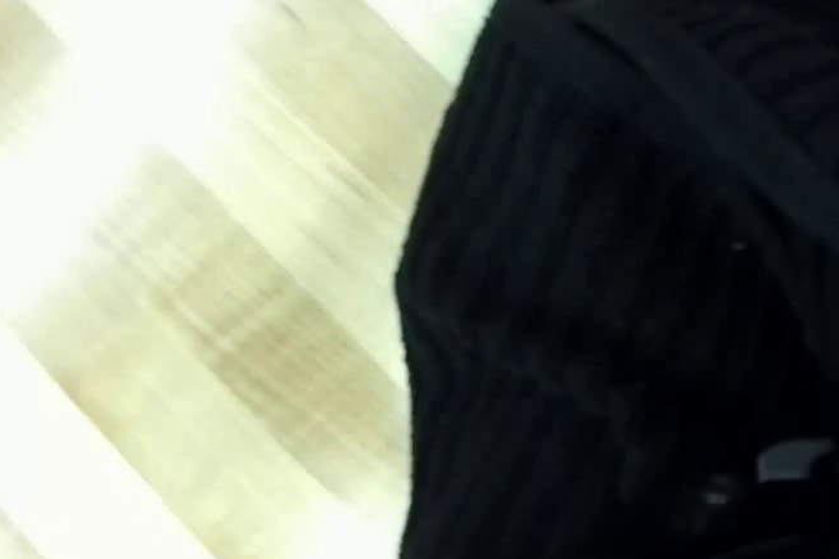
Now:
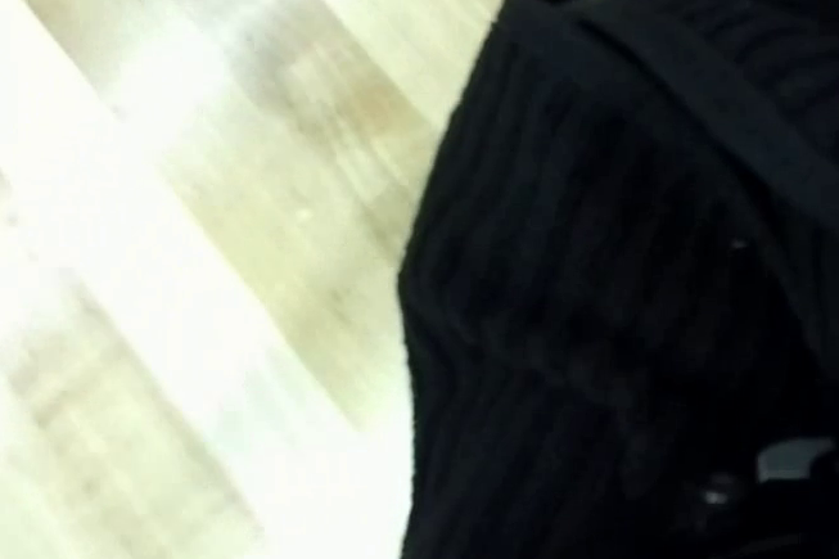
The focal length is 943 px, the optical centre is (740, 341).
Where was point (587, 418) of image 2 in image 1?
moved
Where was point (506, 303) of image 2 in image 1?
moved
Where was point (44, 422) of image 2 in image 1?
out of view
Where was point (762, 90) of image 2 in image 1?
moved
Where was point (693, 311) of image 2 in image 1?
moved
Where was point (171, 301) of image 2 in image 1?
out of view
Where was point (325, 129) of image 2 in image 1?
out of view
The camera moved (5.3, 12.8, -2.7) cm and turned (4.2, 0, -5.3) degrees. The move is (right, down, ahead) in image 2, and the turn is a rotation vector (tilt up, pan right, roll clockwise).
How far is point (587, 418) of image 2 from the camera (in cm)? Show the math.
Same point in image 1: it moved, so can't triangulate
Depth ≈ 15.6 cm
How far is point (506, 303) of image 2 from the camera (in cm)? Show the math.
Same point in image 1: it moved, so can't triangulate
Depth ≈ 15.8 cm
